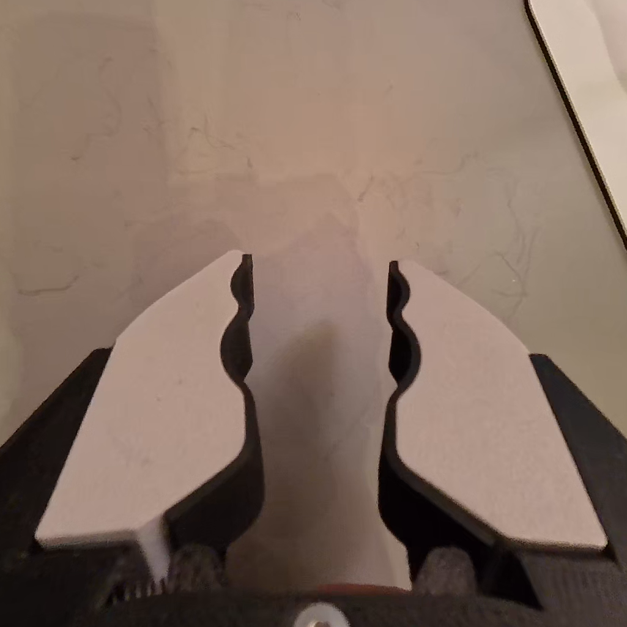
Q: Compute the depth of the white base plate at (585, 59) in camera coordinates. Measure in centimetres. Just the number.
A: 25.3
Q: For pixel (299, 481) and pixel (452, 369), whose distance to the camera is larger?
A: pixel (299, 481)
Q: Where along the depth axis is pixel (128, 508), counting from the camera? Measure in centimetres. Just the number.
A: 6.8
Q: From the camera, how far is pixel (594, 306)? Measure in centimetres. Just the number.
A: 20.9
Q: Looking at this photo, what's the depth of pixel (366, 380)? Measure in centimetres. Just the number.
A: 16.3
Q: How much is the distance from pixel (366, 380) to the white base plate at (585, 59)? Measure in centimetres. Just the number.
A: 22.2
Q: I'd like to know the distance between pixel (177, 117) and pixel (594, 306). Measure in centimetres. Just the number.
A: 18.3
